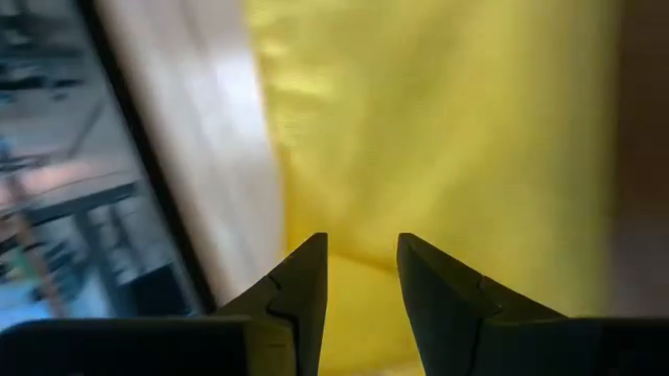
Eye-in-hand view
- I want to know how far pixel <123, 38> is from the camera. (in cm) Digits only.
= 29.6
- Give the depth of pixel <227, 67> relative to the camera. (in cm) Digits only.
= 21.3
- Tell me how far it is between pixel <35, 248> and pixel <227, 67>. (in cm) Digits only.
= 299.5
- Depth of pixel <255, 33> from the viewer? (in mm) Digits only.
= 187
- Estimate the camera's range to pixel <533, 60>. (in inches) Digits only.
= 4.2
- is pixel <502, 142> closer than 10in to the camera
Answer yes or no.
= Yes.
